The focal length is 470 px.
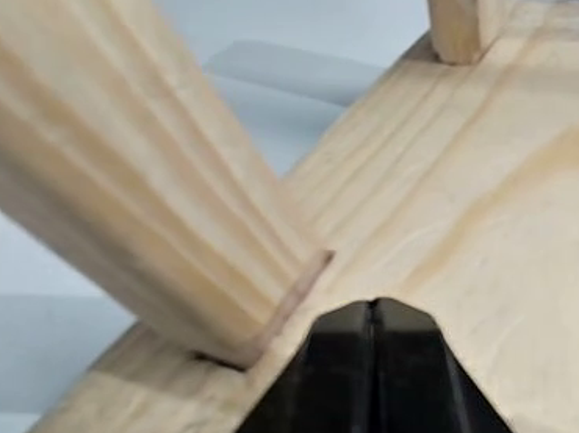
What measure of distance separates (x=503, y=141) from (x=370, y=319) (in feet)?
0.293

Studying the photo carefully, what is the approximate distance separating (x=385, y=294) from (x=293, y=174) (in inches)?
2.48

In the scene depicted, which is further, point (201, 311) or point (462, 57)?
point (462, 57)

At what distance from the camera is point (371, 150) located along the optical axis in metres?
0.155

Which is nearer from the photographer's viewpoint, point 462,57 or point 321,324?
point 321,324

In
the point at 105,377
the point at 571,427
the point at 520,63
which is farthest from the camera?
the point at 520,63

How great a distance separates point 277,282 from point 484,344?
4.6 centimetres

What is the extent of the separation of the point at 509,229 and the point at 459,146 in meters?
0.039

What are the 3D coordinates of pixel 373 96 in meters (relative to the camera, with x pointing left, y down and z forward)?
(-0.031, -0.044, 0.182)

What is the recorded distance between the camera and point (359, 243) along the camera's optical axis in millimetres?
122

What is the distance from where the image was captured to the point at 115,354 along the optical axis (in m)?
0.109

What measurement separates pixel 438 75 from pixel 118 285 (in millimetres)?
143

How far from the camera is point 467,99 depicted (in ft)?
0.543

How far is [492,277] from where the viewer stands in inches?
4.14

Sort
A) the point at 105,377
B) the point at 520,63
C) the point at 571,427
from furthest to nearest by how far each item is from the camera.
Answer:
the point at 520,63, the point at 105,377, the point at 571,427

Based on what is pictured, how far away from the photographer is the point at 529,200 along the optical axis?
12.2 centimetres

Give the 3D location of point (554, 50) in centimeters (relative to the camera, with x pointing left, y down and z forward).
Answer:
(-9.6, -6.0, 17.4)

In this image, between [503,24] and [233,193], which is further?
[503,24]

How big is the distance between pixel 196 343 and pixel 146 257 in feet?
0.078

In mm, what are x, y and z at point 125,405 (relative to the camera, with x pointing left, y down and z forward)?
(34, 39, 98)

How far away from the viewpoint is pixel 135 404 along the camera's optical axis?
0.320ft

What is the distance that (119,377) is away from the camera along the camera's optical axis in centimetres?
10.4

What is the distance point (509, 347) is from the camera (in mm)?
90
